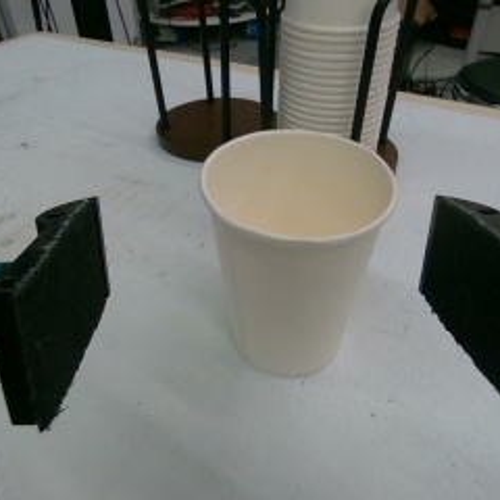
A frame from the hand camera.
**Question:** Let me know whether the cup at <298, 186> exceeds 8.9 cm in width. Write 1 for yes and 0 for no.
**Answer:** 0

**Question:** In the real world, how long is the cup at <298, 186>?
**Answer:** 10.2 cm

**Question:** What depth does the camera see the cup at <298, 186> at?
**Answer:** 20.6 cm

